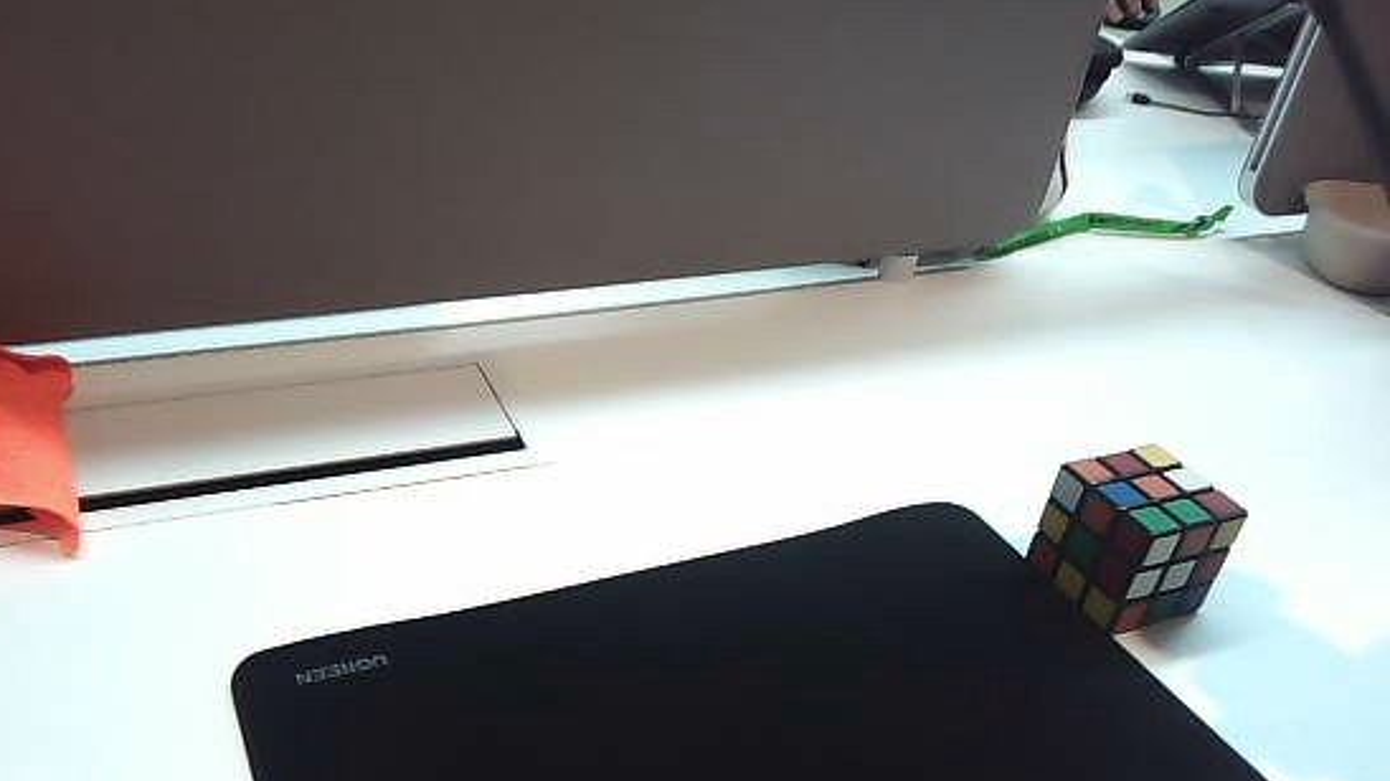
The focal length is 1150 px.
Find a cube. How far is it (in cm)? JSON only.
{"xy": [1137, 536], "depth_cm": 48.8}
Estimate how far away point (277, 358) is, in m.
0.653
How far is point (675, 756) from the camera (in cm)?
43.4
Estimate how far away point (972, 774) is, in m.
0.440
